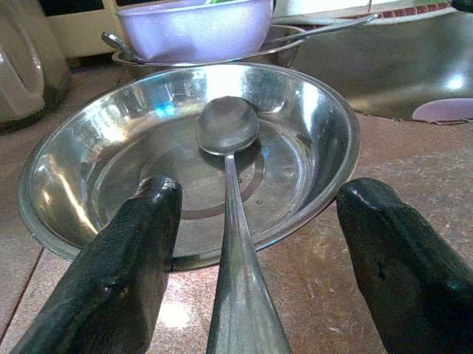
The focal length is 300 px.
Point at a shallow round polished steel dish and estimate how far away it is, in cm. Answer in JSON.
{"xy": [310, 140], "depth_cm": 17.0}
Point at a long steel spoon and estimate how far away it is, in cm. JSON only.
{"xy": [228, 148], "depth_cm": 17.2}
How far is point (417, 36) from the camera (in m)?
0.479
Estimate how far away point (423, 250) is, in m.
0.062
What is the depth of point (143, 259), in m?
0.065
